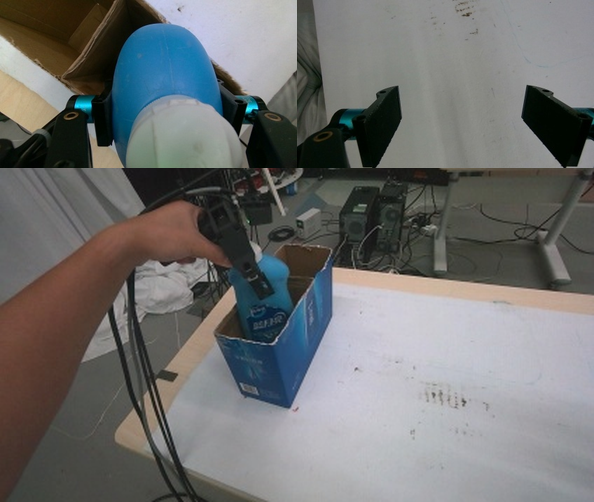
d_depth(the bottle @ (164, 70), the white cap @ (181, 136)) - 1 inch
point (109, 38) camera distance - 6 inches
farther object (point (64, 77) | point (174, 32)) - point (64, 77)
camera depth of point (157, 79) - 3 inches
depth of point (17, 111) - 13 inches
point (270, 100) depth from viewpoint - 12 inches
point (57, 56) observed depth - 7 inches
